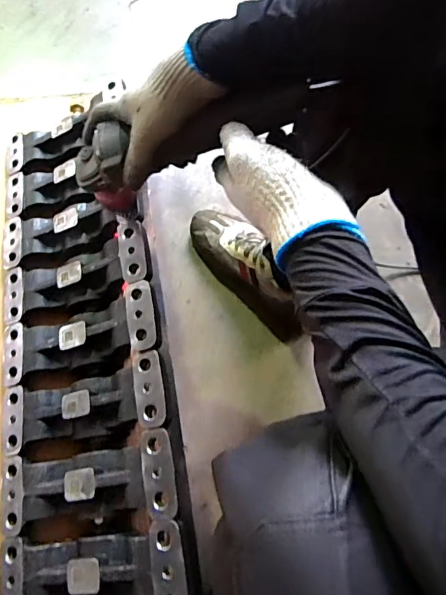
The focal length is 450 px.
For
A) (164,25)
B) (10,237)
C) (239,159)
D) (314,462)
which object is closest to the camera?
(314,462)

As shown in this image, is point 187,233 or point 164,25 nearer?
point 187,233

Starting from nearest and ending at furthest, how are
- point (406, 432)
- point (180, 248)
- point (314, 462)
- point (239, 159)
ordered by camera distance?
point (406, 432) → point (314, 462) → point (239, 159) → point (180, 248)

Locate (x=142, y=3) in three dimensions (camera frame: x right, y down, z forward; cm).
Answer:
(-19.2, -70.1, 99.5)

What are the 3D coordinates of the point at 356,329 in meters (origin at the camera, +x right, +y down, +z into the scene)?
(0.078, 0.017, 0.300)

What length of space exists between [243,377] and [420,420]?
51.0cm

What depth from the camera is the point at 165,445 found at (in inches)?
18.75

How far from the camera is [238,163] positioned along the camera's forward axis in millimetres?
359

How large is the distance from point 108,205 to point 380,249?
55.7cm

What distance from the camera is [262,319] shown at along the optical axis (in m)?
0.802

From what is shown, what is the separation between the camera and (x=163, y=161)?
1.567 feet

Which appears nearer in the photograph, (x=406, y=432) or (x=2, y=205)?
(x=406, y=432)

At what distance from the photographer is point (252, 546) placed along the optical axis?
0.877 ft

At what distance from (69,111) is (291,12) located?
18.23 inches

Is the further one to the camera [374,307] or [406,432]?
[374,307]

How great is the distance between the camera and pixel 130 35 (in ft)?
3.194

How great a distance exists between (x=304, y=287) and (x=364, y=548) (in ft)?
0.502

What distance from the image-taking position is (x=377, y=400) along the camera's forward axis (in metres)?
0.279

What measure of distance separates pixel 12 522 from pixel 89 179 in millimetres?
404

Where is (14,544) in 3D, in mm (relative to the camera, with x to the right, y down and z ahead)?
(-241, 279, 507)

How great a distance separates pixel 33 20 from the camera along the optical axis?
3.030 ft

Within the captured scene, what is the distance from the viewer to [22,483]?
51.5 centimetres

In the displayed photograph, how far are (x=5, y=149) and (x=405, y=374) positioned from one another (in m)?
0.657
